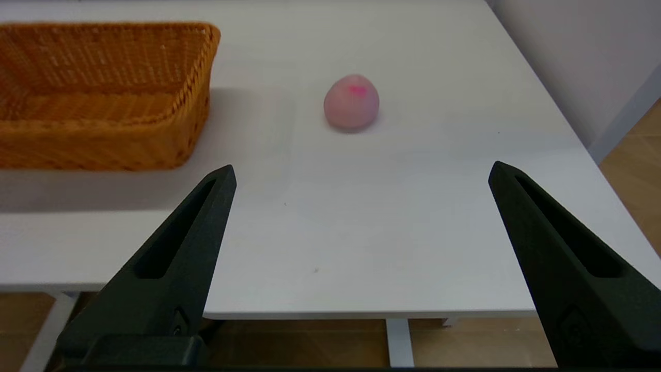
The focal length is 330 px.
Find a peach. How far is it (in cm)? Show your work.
Location: (352, 108)
Opposite edges: (351, 74), (351, 133)
Span in the image = 133 − 74 = 59 px
True span ≈ 6.4 cm
Depth = focal length × true span / span in the image = 330 × 6.4 / 59 = 35.8 cm
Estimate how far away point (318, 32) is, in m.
0.539
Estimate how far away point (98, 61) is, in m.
0.398
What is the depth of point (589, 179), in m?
0.332
